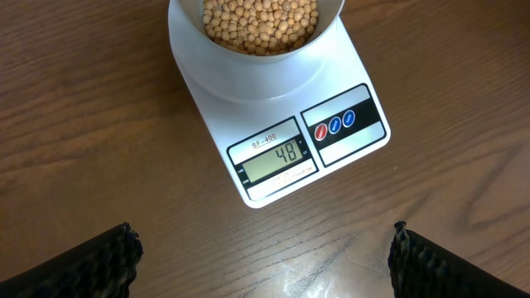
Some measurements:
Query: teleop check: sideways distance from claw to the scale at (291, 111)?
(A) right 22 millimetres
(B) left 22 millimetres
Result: A
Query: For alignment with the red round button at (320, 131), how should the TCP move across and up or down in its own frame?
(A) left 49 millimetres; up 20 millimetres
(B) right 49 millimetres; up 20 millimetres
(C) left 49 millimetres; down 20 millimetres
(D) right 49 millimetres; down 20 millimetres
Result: D
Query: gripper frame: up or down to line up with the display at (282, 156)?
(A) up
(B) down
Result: B
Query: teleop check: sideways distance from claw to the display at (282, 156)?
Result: Right 14 millimetres
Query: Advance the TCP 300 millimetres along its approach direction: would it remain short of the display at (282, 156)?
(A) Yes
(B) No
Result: B
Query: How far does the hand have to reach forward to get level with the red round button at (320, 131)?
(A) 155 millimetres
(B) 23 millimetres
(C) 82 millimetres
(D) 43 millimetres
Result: A
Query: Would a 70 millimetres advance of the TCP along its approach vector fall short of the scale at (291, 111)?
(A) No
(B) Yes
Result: B
